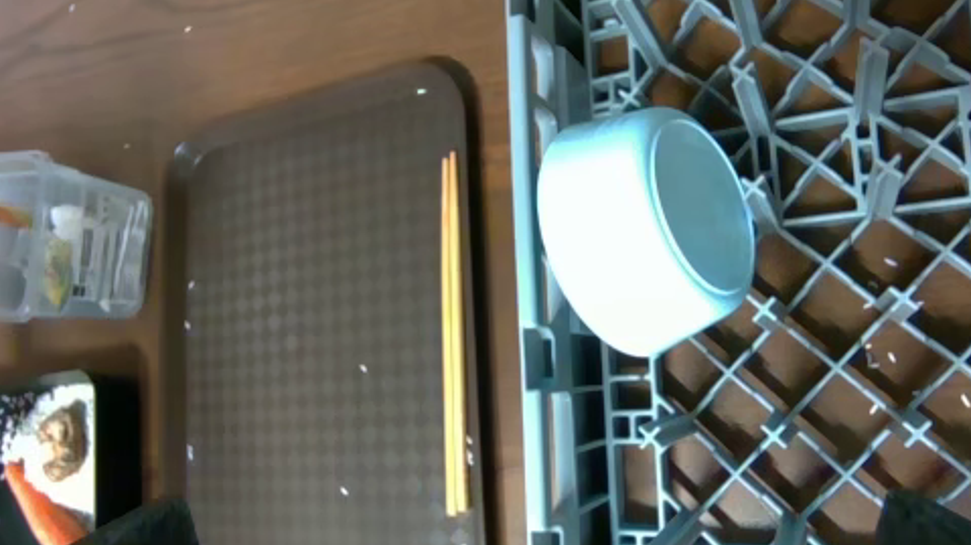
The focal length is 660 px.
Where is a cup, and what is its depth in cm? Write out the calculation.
Position in the image: (649, 231)
Endpoints: (588, 123), (702, 328)
Span in the image = √((702 - 588)² + (328 - 123)²) = 235 px
Real span ≈ 10.0 cm
Depth = focal length · real span / span in the image = 660 · 10.0 / 235 = 28.1 cm
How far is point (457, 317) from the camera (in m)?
0.437
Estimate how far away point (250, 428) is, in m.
0.510
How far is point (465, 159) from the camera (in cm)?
44.4
